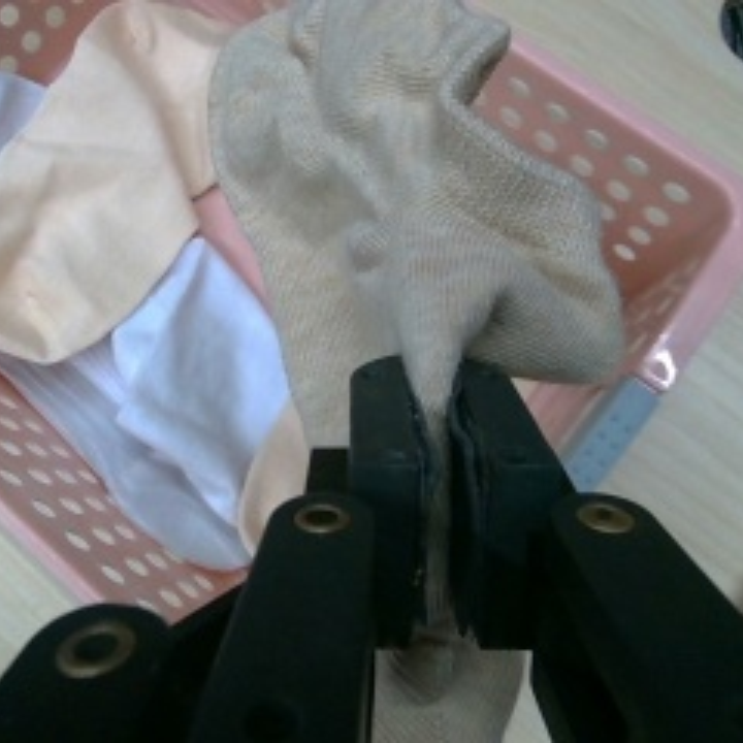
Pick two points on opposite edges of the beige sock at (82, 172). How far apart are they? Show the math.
Physical size: about 7.6 cm
Endpoints: (24, 131), (180, 243)
Apparent size = sqrt((180 - 24)^2 + (243 - 131)^2) = 192 px
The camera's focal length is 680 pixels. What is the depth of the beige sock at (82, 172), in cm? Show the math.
Distance = focal length * physical size / apparent size = 680 * 7.6 / 192 = 26.9 cm
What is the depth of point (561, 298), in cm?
12.0
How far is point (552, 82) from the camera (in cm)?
20.7
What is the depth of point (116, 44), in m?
0.29
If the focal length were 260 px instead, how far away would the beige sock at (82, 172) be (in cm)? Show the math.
Distance = focal length * physical size / apparent size = 260 * 7.6 / 192 = 10.3 cm
